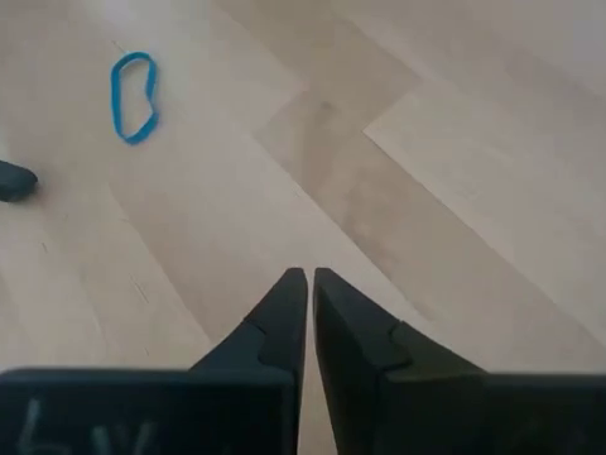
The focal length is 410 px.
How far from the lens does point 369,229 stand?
0.725 ft

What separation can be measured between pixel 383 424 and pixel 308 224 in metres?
0.169

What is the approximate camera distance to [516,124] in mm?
223

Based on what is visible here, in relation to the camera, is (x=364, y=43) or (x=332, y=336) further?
(x=364, y=43)

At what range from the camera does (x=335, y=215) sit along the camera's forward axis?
0.745 feet

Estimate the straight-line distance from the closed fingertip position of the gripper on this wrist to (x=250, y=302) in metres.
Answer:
0.118

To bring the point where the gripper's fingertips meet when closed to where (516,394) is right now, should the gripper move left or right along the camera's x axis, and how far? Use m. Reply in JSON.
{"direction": "right", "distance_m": 0.017}

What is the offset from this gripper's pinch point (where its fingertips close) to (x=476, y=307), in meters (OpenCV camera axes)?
(0.080, 0.020, 0.090)

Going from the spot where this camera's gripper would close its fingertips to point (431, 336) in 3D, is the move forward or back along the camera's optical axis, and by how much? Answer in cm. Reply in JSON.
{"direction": "forward", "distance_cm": 9.1}

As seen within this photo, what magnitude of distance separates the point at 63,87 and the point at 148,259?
0.541ft

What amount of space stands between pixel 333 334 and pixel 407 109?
0.182 m

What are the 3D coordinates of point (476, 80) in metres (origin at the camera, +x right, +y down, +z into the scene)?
(0.096, -0.082, 0.235)

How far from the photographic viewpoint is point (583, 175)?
209 millimetres

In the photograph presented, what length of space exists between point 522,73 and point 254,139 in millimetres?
153

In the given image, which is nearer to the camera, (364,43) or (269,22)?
(364,43)

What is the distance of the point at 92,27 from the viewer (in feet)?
1.022

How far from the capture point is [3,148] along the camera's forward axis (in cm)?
29.1

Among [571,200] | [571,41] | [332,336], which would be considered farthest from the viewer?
[571,41]

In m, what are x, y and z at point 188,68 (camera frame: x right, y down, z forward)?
(-0.080, -0.110, 0.278)

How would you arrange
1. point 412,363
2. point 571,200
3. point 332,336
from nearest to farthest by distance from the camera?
point 412,363 → point 332,336 → point 571,200

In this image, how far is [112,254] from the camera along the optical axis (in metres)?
0.246

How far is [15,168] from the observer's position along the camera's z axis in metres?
0.264

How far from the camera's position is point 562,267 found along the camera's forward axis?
0.199m

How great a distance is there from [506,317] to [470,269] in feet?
0.087

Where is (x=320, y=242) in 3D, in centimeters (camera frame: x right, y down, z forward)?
(0.9, 0.8, 22.4)

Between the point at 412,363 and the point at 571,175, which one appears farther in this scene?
the point at 571,175

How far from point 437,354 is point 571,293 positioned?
0.164m
